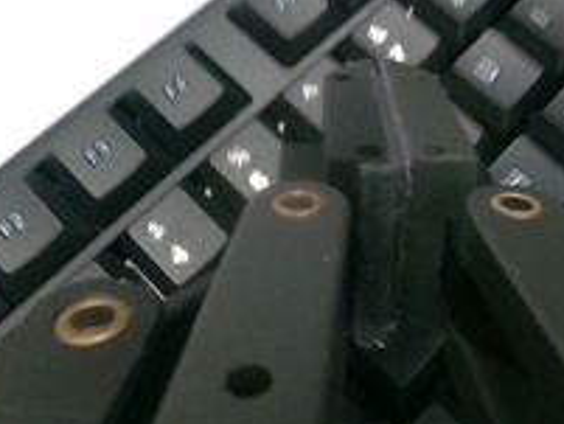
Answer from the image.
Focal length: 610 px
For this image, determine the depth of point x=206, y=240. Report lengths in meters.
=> It's roughly 0.11 m from the lens.
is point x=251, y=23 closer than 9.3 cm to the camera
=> Nope
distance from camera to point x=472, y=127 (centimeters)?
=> Somewhere near 11 cm.
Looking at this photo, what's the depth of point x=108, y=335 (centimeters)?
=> 6 cm.
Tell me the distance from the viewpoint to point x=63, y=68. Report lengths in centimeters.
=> It's about 15 cm away.
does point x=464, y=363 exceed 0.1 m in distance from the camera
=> Nope
